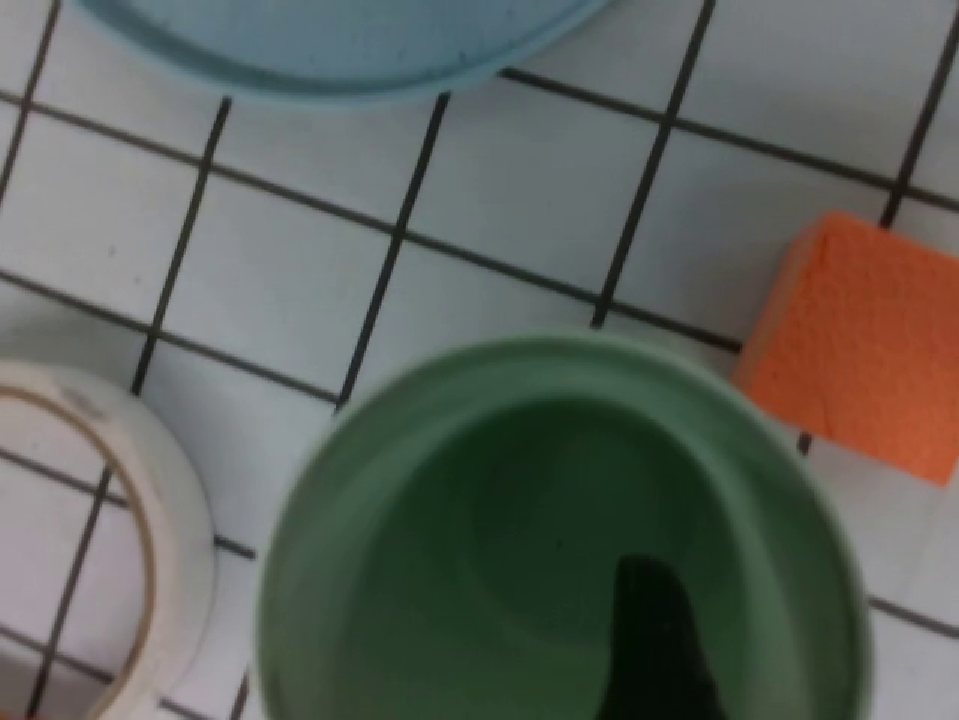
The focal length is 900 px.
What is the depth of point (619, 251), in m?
0.21
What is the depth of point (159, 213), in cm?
22.6
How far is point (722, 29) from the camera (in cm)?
20.6
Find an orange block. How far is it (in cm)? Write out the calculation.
Location: (850, 353)
Endpoints: (835, 440), (915, 244)
Size in the image = sqrt((915 - 835)^2 + (440 - 244)^2) = 212 px
True size: about 3.9 cm
Distance from the camera = focal length * true size / size in the image = 900 * 3.9 / 212 = 16.6 cm
